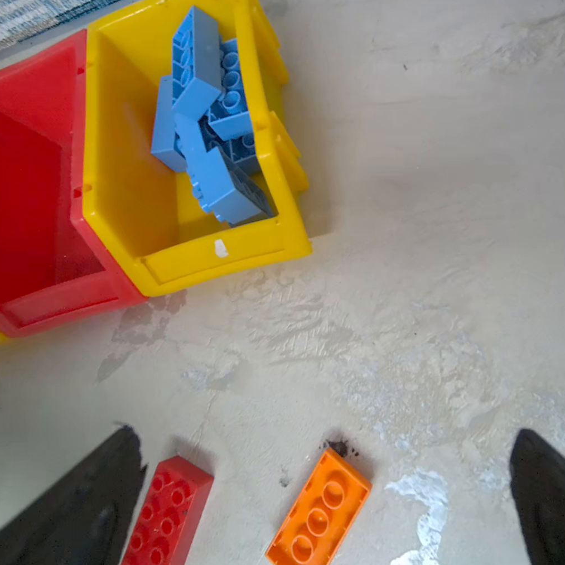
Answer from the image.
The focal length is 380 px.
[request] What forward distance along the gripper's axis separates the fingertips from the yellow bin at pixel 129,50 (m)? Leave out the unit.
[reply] 0.246
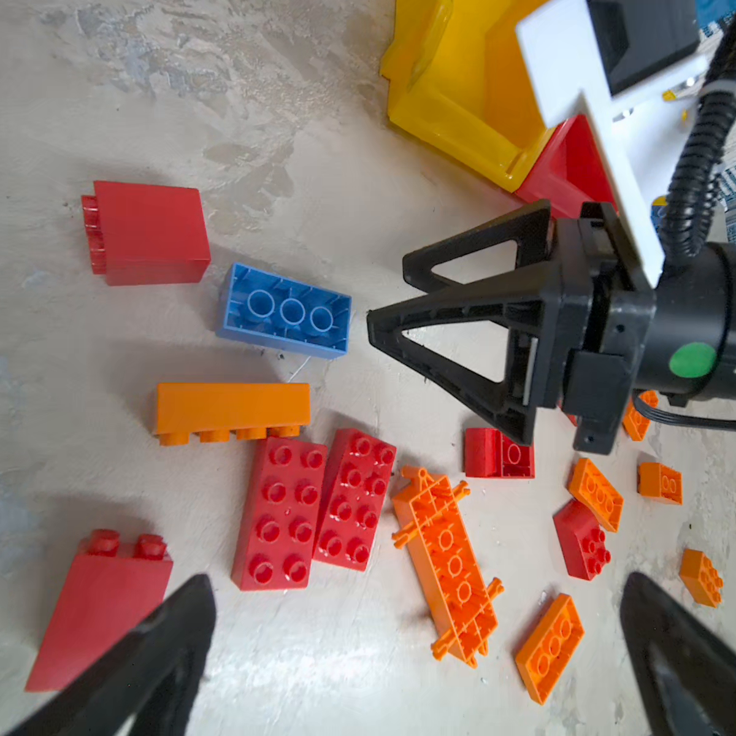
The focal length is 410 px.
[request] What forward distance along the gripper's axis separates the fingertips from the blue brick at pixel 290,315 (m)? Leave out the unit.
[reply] 0.142
